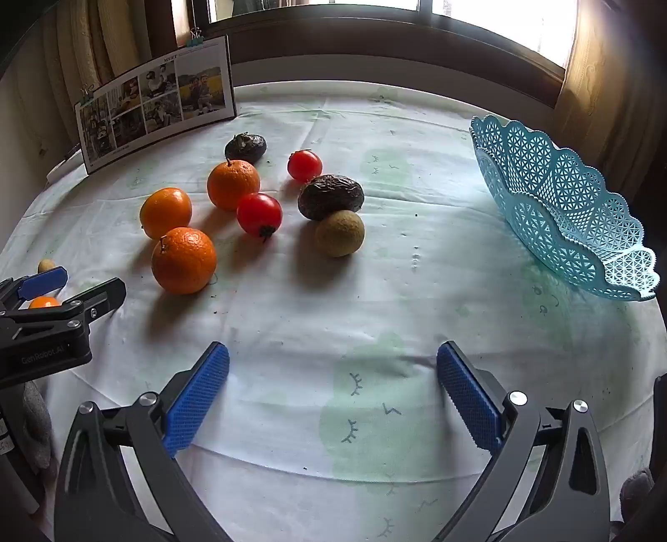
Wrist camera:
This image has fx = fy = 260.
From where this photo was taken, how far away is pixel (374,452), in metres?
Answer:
Maybe 0.087 metres.
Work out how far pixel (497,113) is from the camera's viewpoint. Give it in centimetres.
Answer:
About 53.9 centimetres from the camera.
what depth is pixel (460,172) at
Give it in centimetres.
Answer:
It's about 21.3 centimetres away.
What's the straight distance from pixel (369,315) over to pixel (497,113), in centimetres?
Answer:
Looks like 79.2 centimetres.
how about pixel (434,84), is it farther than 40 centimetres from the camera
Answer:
yep
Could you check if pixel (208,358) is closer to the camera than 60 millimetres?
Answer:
nope
